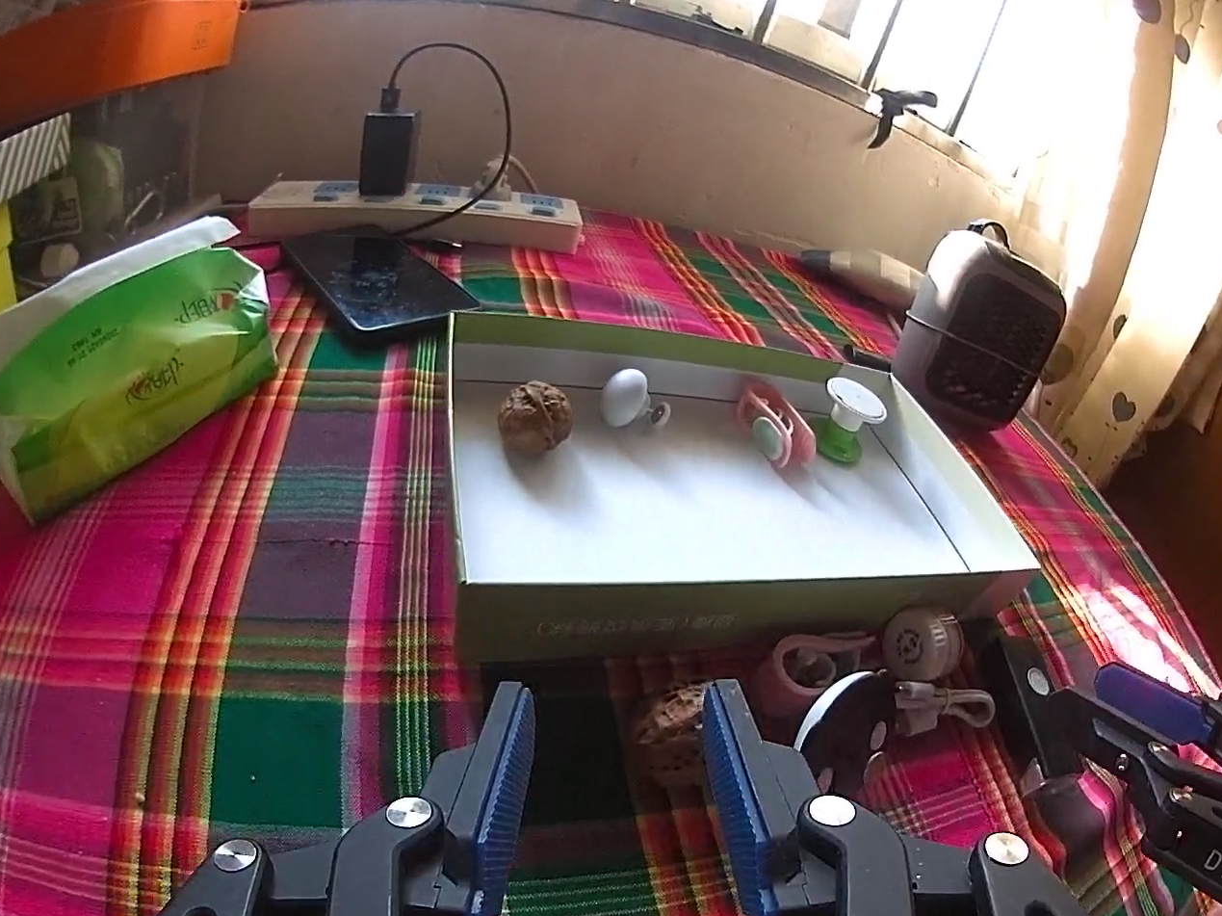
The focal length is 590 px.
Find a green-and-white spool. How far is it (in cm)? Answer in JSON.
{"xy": [848, 416], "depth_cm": 27.0}
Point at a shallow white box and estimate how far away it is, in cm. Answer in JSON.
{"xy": [715, 582], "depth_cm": 15.5}
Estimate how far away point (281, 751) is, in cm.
12.9
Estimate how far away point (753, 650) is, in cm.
18.8
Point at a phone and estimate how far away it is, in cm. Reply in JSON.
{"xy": [377, 288], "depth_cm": 27.9}
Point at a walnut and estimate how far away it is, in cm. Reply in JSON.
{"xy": [534, 414], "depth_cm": 21.1}
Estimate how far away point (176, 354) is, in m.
0.169
